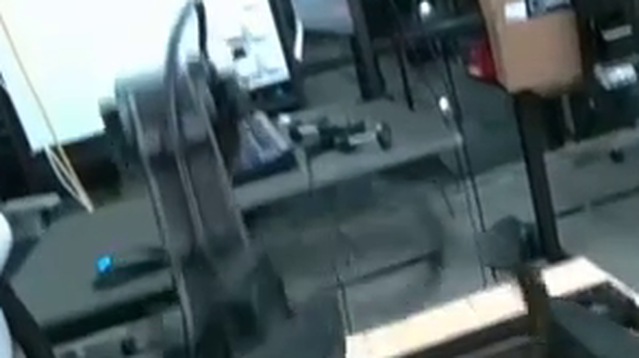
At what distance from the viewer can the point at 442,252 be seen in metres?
3.09

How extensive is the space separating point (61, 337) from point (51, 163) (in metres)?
2.25

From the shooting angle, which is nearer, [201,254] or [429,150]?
[201,254]

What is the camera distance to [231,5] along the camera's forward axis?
10.214ft

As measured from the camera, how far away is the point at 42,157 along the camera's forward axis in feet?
10.36

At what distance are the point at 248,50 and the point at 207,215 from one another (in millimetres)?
2872

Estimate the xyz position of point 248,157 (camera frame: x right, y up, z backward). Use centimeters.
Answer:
(-11.4, 3.5, -118.9)

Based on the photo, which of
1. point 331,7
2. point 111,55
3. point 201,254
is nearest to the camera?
point 201,254

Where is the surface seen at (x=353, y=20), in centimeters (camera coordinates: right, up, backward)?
(5.7, 25.3, -113.4)

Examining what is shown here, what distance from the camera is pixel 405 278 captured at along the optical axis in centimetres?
294.9

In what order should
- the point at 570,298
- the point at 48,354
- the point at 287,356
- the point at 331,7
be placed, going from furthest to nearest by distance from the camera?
the point at 331,7, the point at 570,298, the point at 48,354, the point at 287,356

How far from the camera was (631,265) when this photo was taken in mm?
2552

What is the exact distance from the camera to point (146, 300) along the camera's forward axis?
3.516 ft

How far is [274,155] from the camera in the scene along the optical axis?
116.4cm

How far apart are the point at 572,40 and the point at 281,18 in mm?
1362

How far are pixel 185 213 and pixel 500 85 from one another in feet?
7.26

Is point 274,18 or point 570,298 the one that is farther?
point 274,18

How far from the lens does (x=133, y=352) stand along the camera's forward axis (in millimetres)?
2997

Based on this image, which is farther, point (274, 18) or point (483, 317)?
point (274, 18)

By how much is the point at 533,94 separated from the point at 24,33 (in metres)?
2.04

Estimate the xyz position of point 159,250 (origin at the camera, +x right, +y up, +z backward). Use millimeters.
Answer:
(-250, -115, -1141)

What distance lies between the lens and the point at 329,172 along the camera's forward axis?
3.618 feet

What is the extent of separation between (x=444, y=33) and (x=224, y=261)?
333.1cm
